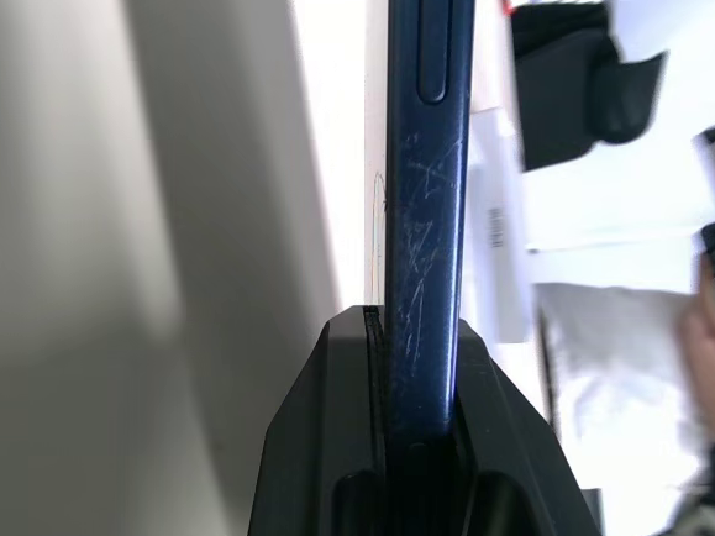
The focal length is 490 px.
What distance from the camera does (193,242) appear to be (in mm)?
93

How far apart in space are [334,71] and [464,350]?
0.113 m

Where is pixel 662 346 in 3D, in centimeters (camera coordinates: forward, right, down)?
(77.7, 48.7, 12.6)

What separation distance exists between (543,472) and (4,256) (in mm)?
77

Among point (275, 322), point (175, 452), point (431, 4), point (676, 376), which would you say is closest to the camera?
point (431, 4)

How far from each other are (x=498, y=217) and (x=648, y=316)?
0.608m

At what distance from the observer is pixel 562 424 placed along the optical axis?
0.746 metres

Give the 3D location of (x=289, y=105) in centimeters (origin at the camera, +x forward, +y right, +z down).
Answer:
(13.2, -1.9, -4.4)

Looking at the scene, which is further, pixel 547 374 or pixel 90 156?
pixel 547 374

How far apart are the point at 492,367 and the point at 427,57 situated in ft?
0.148

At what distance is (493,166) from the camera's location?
1.141 feet

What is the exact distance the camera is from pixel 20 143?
0.068 meters

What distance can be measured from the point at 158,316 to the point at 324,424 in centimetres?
4.0

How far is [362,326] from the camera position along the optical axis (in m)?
0.081

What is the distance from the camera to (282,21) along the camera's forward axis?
0.432 feet

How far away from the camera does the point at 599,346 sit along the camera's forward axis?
787mm

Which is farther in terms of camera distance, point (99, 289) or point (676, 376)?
point (676, 376)

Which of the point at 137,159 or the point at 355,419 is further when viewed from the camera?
the point at 137,159

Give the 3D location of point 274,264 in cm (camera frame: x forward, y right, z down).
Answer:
(11.9, -2.0, -0.1)

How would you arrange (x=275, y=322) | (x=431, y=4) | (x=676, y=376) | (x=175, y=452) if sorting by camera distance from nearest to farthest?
(x=431, y=4), (x=175, y=452), (x=275, y=322), (x=676, y=376)

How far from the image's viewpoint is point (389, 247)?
63mm

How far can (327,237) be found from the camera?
0.469 feet

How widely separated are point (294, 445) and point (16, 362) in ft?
0.132
